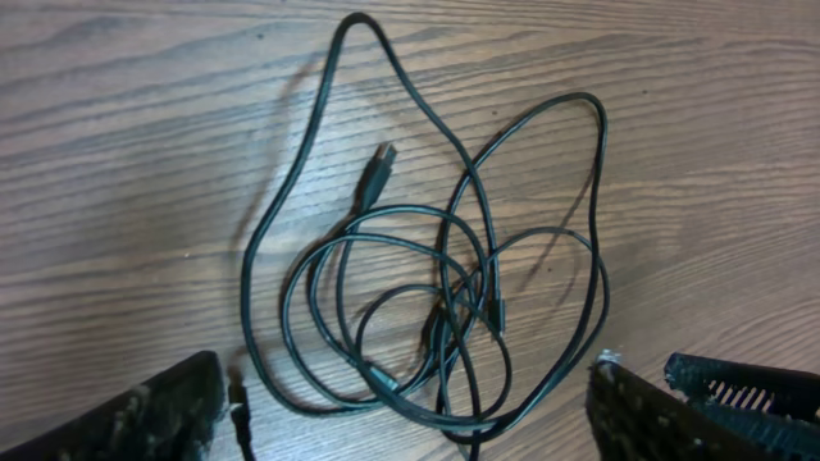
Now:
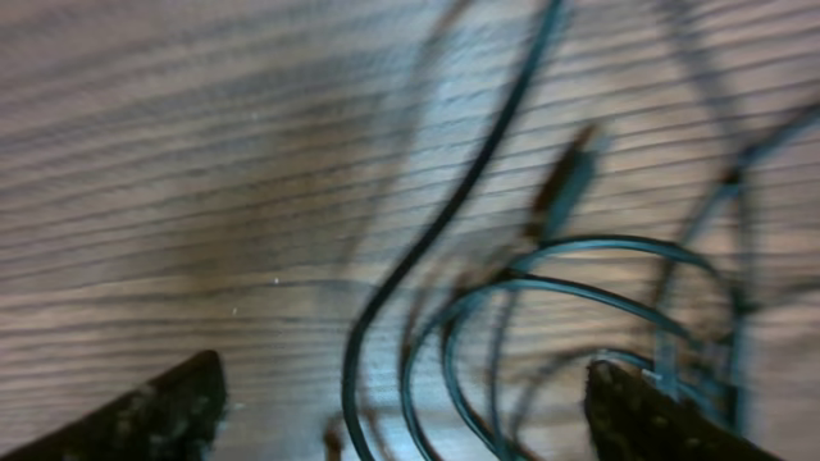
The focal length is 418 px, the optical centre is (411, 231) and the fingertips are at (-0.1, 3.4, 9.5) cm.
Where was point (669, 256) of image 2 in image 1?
[443, 221]
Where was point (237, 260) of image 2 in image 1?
[156, 242]
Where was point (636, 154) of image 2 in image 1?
[413, 161]
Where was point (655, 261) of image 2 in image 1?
[435, 225]
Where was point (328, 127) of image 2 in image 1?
[219, 151]
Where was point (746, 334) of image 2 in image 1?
[496, 267]
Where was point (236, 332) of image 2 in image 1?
[157, 295]
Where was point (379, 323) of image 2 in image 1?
[261, 279]
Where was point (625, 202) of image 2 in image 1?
[412, 190]
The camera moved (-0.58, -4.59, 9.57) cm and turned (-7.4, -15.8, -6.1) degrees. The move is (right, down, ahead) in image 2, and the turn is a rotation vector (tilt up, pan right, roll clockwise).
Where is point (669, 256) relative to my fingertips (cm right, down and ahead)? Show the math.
Match in image 1: (443, 221)
Lens distortion: small
Without the rotation = (443, 221) rotated by (7.4, 15.8, 6.1) degrees = (570, 174)
Shift in x = 570 - 669 = -99 px
Pixels from centre = 570 - 411 = 159 px
Depth = (focal length * move right - pixels from centre * move ahead) / shift = (418 * (-0.58) - 159 * 9.57) / (-99) = (-242.44 - 1521.63) / (-99) = -1764.07 / (-99) = 17.8 cm
Right of the camera = (x - centre x) * depth / focal length = (669 - 411) * 17.8 / 418 = 11.0 cm
Down from the camera = (y - centre y) * depth / focal length = (256 - 231) * 17.8 / 418 = 1.1 cm
Offset = (right, down, depth) - fingertips = (11.0, 1.1, 17.8) - (-0.1, 3.4, 9.5) = (11.1, -2.3, 8.3) cm
If I closed now, would that point be between the fingertips? no
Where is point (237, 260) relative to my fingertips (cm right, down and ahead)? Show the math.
Match in image 1: (156, 242)
Lens distortion: small
Without the rotation = (156, 242) rotated by (7.4, 15.8, 6.1) degrees = (296, 171)
Shift in y = 171 - 260 = -89 px
Pixels from centre = 171 - 231 = -60 px
Depth = (focal length * move down - pixels from centre * move ahead) / shift = (418 * (-4.59) - (-60) * 9.57) / (-89) = (-1918.62 - (-574.2)) / (-89) = -1344.42 / (-89) = 15.1 cm
Right of the camera = (x - centre x) * depth / focal length = (237 - 411) * 15.1 / 418 = -6.3 cm
Down from the camera = (y - centre y) * depth / focal length = (260 - 231) * 15.1 / 418 = 1.0 cm
Offset = (right, down, depth) - fingertips = (-6.3, 1.0, 15.1) - (-0.1, 3.4, 9.5) = (-6.2, -2.4, 5.6) cm
If I closed now, would that point be between the fingertips? no
